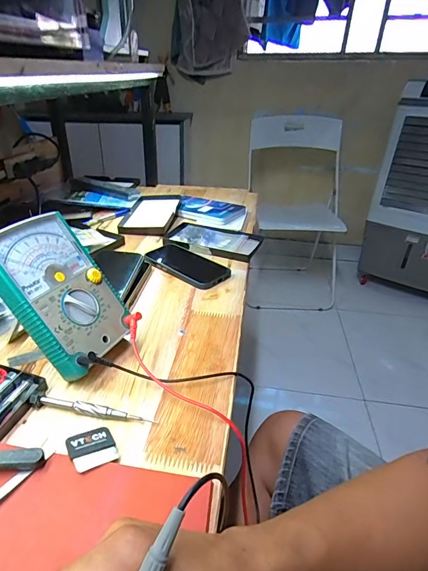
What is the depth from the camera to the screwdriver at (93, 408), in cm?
35.3
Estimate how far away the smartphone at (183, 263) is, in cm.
62.3
